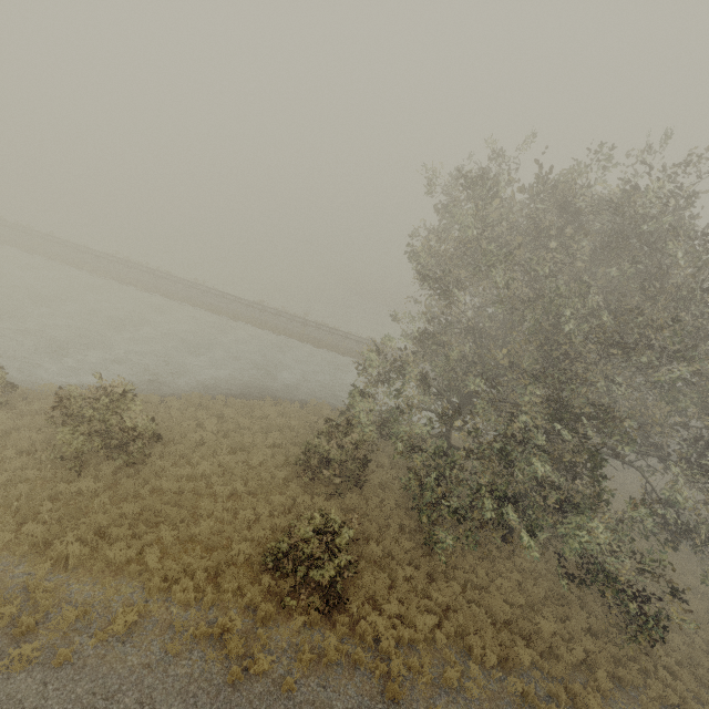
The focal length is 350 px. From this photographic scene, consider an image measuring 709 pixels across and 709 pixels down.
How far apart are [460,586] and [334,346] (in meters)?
23.0

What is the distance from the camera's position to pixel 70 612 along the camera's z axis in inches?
334

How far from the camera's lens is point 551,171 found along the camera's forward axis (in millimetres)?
11117

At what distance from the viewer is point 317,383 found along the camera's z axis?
2572 cm

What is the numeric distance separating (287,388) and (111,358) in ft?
33.2

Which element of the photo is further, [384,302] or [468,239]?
[384,302]

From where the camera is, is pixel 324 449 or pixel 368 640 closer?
pixel 368 640

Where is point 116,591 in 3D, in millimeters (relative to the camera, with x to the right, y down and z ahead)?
(-6310, 6281, 9414)

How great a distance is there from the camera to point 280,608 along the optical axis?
34.3 feet

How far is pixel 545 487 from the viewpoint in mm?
12125

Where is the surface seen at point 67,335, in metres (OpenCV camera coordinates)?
(-16.89, -1.14, 20.83)

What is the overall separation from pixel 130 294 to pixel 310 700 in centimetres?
3100

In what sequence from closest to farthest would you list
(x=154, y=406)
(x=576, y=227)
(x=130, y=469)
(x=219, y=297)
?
(x=576, y=227) → (x=130, y=469) → (x=154, y=406) → (x=219, y=297)

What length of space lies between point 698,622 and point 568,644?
8037 millimetres

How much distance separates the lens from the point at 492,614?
1253 centimetres

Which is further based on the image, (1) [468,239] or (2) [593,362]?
(1) [468,239]

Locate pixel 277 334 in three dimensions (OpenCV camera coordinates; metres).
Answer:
(-7.04, -1.87, 32.41)

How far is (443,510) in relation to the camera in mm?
13359

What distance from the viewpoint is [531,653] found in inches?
455

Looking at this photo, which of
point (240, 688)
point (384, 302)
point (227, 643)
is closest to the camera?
point (240, 688)

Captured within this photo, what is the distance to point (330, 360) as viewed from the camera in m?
31.0
